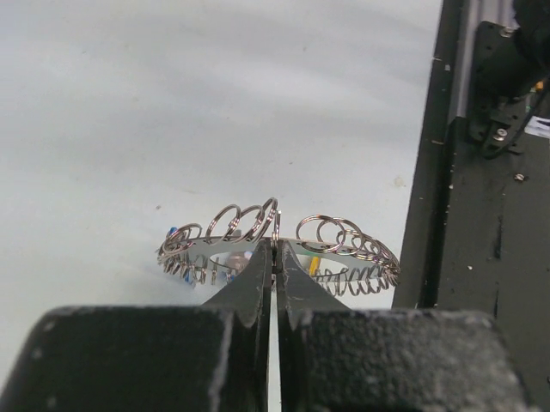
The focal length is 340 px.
How far off is the spot at (186, 201) from whoever took this picture, in mm?

From where the picture was taken, the spot at (186, 201) is about 344 millimetres away.

Range to the spot at (59, 180), in mm?

The depth at the spot at (59, 180) is 340 millimetres.

What depth would a depth sensor at the camera report for the spot at (3, 315), in mm?

Looking through the camera, the spot at (3, 315) is about 294 millimetres away.

